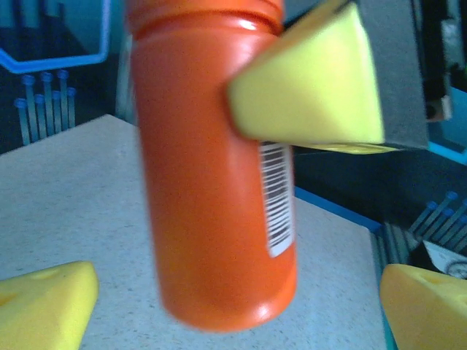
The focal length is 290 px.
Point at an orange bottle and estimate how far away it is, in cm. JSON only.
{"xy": [220, 185], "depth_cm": 7.6}
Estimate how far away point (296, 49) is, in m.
0.066
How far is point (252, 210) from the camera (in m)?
0.079
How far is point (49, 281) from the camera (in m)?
0.070
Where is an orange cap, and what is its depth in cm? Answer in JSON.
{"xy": [141, 11], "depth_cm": 7.4}
